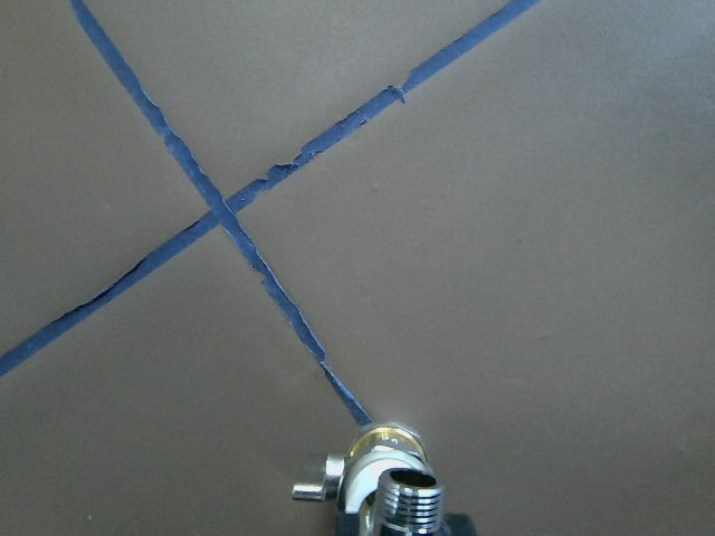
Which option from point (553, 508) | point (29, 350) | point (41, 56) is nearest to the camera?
point (553, 508)

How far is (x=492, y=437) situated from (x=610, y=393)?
6.9 cm

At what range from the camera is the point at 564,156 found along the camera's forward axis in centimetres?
30.1

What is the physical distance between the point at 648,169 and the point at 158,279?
0.292 meters

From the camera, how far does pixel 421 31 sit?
12.39 inches

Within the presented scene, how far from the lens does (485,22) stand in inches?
12.35

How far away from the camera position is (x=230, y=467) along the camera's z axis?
287mm

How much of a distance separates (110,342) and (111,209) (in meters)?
0.079

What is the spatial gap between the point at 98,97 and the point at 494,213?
250 mm

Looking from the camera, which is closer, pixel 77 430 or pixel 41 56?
pixel 77 430

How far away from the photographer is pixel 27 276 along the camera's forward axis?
0.306 metres

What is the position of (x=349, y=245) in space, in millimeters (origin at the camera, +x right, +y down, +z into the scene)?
(-6, -12, 300)

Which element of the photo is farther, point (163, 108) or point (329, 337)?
point (163, 108)

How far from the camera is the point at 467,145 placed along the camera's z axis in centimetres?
30.4

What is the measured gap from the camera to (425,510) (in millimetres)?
149

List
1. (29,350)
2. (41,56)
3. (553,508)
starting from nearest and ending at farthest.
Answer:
(553,508) < (29,350) < (41,56)

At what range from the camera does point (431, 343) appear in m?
0.291

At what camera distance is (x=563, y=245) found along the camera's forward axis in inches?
11.60

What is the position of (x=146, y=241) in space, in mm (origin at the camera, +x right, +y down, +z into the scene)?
(-125, -15, 305)

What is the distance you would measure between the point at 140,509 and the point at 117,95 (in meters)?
0.244

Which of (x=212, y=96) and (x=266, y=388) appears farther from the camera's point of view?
(x=212, y=96)

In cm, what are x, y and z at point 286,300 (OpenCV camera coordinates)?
(-4.2, 2.0, 29.7)

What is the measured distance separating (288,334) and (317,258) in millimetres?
47
